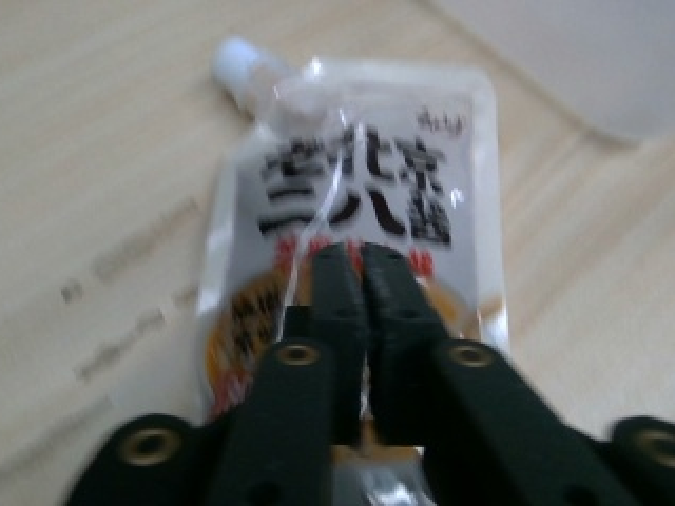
Query: Where in the image do you see the white spouted pouch, and how far from the camera (in cm)?
Result: (353, 159), 14.5 centimetres
